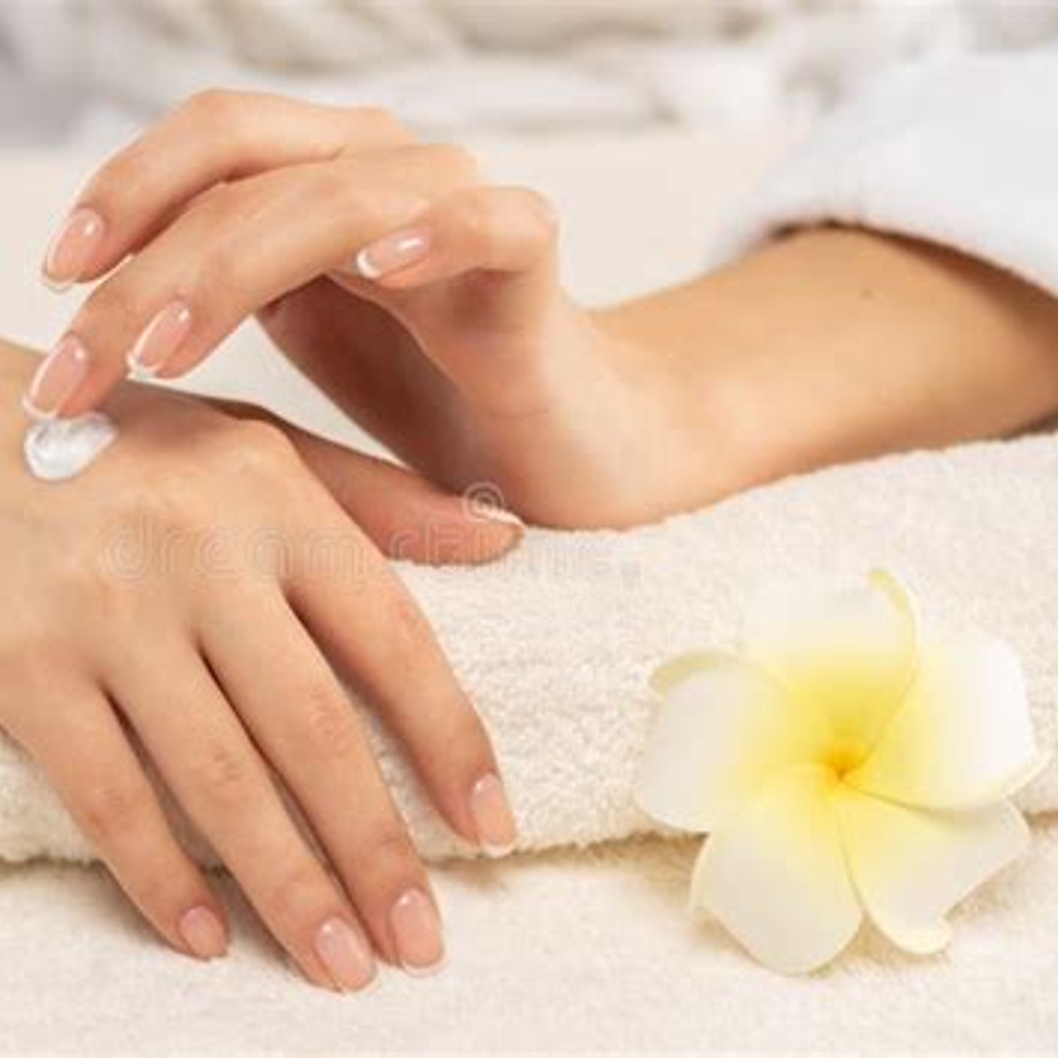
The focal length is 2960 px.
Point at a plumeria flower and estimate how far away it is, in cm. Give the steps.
Pixel: (841, 770)
Endpoints: (669, 824), (1023, 692)
Span in pixels = √((1023 − 669)² + (824 − 692)²) = 378 px
True span ≈ 6.3 cm
Distance = focal length × true span / span in pixels = 2960 × 6.3 / 378 = 49.3 cm
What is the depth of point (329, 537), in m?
0.514
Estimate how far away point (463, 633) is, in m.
0.508
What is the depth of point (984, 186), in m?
0.637
